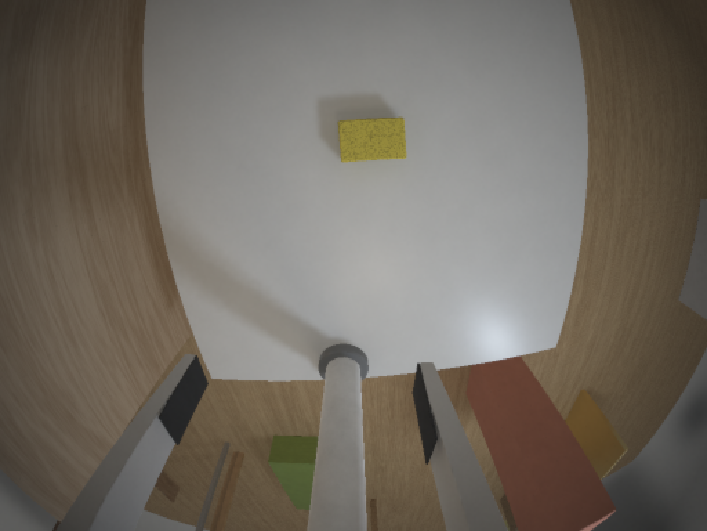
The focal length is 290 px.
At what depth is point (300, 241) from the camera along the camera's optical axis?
43.3 cm

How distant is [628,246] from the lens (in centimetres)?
118.1

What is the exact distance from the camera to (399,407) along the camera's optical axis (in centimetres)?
152.5

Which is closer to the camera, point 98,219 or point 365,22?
point 365,22

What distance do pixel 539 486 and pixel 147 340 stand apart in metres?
1.251

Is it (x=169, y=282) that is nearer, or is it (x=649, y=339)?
(x=169, y=282)

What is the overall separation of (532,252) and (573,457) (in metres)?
0.945

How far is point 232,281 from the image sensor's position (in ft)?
1.497

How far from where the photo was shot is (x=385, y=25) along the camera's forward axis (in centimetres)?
31.6

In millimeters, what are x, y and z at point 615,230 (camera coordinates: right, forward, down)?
(1426, 1147, -192)

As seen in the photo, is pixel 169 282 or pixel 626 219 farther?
pixel 626 219

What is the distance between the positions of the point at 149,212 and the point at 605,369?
271.3 centimetres

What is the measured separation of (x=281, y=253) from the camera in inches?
17.32

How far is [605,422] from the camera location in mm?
1251

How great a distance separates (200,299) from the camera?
469 mm

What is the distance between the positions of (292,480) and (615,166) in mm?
2606

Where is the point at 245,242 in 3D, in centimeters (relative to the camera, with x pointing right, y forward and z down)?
(-16.7, 43.3, -3.5)
